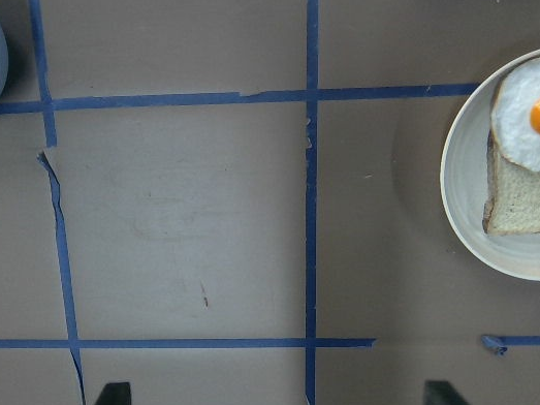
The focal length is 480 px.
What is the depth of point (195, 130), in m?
0.44
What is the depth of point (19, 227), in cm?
47.3
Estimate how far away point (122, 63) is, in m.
0.43
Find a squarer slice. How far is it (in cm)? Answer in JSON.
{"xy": [527, 198], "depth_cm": 41.9}
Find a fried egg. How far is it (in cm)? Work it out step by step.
Pixel: (533, 122)
Edges: (527, 61), (527, 167)
Size in pixels = 167 - 61 = 106 px
Actual size ≈ 8.7 cm
Distance from the camera = focal length * actual size / size in pixels = 480 * 8.7 / 106 = 39.4 cm
